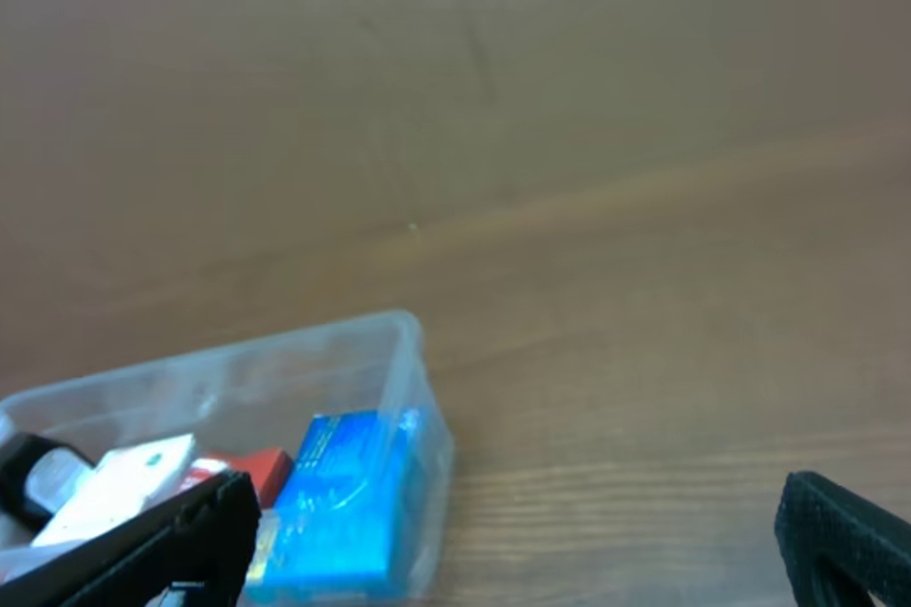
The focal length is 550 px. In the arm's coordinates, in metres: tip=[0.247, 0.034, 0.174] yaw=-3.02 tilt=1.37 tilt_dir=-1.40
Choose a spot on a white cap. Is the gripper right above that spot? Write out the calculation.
White cap: pixel (2, 427)
Where the gripper would land: below the image
Offset right in the image ≈ -0.357 m
Offset up in the image ≈ 0.171 m
Image right, in the arm's axes = (cos(yaw), sin(yaw)) = (cos(-3.02), sin(-3.02)) = (-0.993, -0.121)
Image up, in the arm's axes = (-sin(yaw), cos(yaw)) = (0.121, -0.993)
Move = offset right × image right + offset up × image up = -0.357 × (-0.993, -0.121) + 0.171 × (0.121, -0.993) = (0.375, -0.127) m
New position = tip + move = (0.247, 0.034) + (0.375, -0.127) = (0.622, -0.093) m
Length of the move = √(0.375² + (-0.127)²) = 0.396 m
Lined up (within 0.02 m)? 0.396 ≥ 0.02, so no
